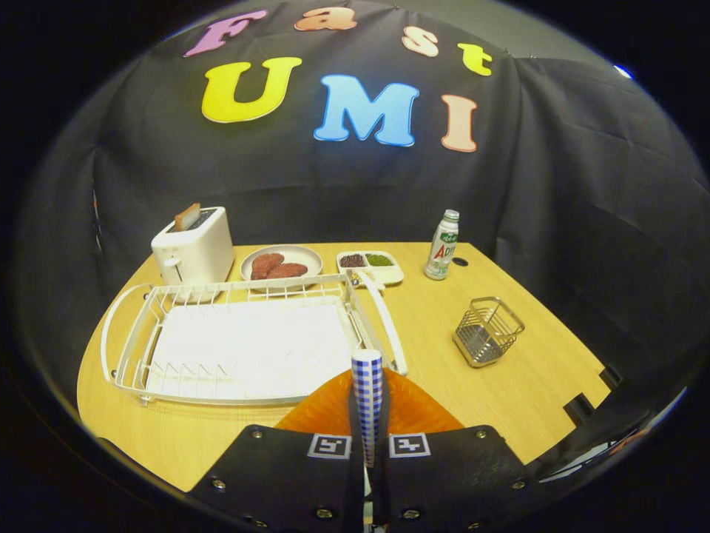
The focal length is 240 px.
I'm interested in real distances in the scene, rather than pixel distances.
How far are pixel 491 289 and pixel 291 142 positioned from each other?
0.77 metres

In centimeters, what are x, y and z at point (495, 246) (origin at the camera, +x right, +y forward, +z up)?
(66.0, 100.2, 11.7)

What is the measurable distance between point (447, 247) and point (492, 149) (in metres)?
0.67

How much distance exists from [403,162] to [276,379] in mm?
814

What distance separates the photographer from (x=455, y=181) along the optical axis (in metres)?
0.84

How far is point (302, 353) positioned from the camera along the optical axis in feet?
1.18

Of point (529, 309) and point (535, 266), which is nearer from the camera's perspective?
point (529, 309)

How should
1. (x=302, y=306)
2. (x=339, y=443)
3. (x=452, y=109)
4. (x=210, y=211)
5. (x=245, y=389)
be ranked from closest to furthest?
(x=339, y=443)
(x=245, y=389)
(x=302, y=306)
(x=210, y=211)
(x=452, y=109)

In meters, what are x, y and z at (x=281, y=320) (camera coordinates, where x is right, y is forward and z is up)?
(-0.136, 0.420, -0.112)

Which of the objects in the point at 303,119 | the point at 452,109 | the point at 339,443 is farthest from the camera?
the point at 452,109

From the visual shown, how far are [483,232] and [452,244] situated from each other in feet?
1.84

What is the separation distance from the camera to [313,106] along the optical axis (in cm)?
59.8

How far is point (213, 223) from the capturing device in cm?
45.4

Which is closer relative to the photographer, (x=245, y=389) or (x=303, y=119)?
(x=245, y=389)

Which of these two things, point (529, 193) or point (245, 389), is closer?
point (245, 389)

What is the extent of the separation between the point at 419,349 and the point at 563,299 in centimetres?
79.2

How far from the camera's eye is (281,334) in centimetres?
39.1

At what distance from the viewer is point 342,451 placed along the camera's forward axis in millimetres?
57

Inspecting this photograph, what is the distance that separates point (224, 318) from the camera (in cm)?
40.6

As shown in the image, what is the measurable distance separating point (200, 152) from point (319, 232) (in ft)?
1.76

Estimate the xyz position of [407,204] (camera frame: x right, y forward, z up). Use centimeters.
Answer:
(18.9, 85.3, 26.3)

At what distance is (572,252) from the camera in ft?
2.14

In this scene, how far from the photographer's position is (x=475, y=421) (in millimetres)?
238
